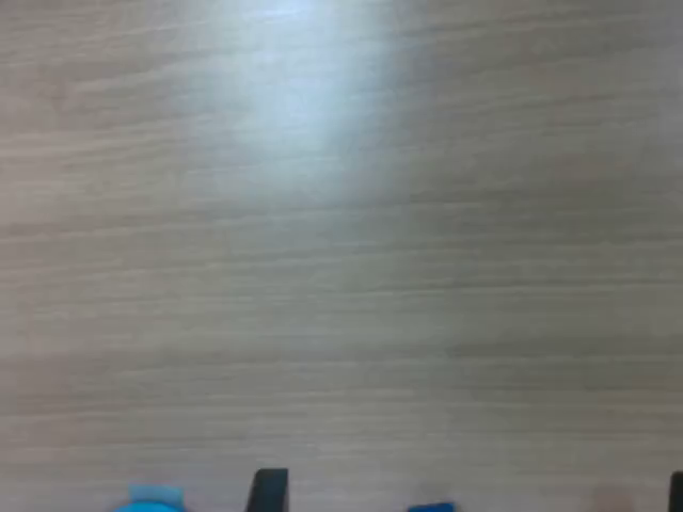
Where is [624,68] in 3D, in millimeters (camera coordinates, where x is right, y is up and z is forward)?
(131, 87, 303)

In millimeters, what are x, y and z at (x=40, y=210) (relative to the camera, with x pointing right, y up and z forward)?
(-166, 26, 364)

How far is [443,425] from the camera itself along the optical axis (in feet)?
1.145

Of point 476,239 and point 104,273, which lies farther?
point 104,273

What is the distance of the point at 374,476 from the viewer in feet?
1.184

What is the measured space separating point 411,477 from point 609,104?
216 mm

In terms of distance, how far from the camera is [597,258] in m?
0.321

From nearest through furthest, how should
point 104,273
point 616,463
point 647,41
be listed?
1. point 647,41
2. point 616,463
3. point 104,273

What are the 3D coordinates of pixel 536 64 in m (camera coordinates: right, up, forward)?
(0.092, 0.091, 0.309)

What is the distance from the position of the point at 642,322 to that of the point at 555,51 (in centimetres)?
13.8

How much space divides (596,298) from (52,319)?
295 mm

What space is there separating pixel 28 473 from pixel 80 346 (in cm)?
9.1

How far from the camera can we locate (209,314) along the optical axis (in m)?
0.359

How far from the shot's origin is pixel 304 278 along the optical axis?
0.346 m

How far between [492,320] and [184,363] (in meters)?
0.171

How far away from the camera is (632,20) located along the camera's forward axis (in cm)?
29.9

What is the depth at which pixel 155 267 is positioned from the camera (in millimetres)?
359

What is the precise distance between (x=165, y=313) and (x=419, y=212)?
0.151m

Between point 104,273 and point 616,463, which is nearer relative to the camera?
point 616,463

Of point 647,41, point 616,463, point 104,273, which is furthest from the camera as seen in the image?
point 104,273

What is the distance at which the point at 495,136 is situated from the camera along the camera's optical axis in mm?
318

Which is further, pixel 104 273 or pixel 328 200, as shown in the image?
pixel 104 273

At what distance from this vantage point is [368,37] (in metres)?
0.319
